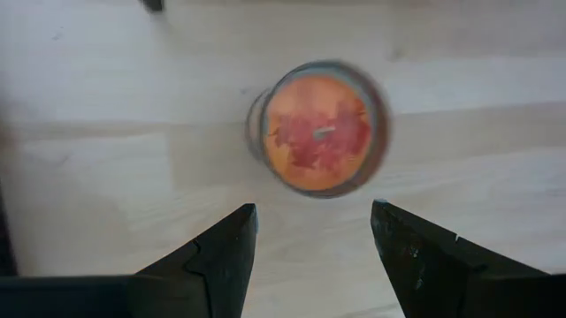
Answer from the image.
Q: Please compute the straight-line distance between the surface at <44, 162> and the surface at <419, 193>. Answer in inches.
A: about 12.4 in
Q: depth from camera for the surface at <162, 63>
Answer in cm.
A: about 21.4 cm
